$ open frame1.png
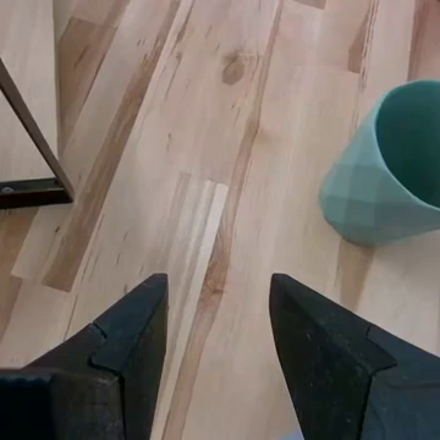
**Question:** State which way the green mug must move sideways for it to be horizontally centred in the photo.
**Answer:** left

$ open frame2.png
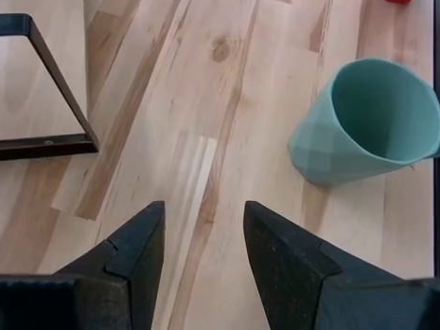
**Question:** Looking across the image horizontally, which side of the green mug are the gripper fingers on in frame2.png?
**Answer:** left

